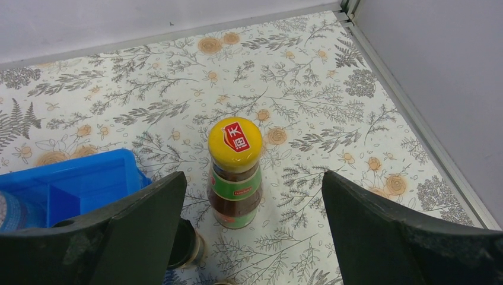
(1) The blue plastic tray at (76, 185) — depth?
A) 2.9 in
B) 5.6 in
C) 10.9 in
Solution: C
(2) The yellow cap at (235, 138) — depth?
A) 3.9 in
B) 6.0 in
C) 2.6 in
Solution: B
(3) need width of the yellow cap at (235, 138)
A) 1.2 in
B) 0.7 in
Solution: A
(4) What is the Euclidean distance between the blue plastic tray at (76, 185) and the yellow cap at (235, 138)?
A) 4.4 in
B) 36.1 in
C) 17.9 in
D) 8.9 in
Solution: D
